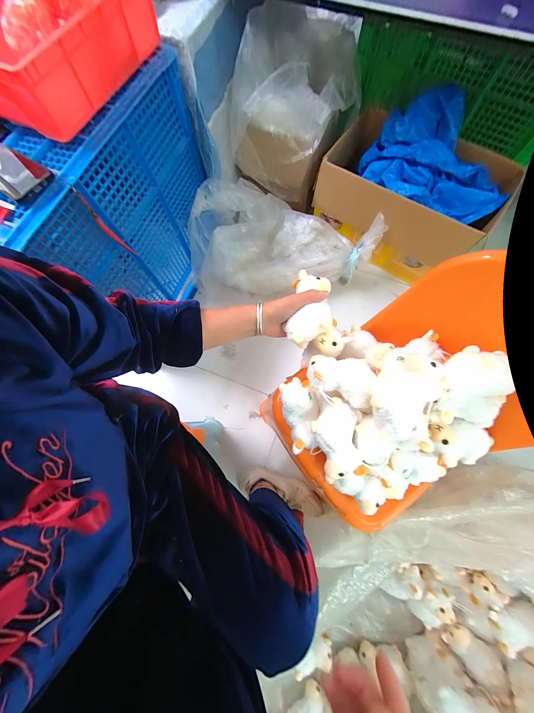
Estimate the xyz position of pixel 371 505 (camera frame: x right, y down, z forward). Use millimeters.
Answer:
(173, 248, 394)

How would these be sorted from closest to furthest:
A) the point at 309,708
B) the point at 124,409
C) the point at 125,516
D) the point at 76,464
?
the point at 76,464, the point at 125,516, the point at 124,409, the point at 309,708

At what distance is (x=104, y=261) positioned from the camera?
0.541m

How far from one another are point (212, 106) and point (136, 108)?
343mm

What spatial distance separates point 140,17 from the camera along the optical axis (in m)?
0.450

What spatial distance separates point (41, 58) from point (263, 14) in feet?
2.175

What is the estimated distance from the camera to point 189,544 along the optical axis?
0.991 feet

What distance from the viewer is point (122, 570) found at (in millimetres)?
264

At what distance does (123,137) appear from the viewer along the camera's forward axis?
485 mm

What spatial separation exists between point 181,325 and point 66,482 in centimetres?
24.4

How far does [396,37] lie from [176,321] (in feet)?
3.260

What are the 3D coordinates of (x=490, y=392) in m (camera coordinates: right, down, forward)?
(0.306, 0.050, 0.324)

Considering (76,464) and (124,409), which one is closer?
(76,464)

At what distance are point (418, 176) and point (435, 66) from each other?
0.256m

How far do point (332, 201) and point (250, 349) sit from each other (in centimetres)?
58.6

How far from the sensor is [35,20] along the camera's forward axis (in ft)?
1.277

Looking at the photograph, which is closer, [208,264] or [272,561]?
[272,561]

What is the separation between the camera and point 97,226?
0.493m

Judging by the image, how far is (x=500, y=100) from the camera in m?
0.654

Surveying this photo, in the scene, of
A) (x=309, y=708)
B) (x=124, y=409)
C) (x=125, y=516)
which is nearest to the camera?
(x=125, y=516)

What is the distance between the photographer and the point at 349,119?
813mm

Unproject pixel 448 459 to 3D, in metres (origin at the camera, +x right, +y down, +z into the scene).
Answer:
(0.276, 0.156, 0.360)

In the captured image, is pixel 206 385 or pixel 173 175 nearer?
pixel 173 175
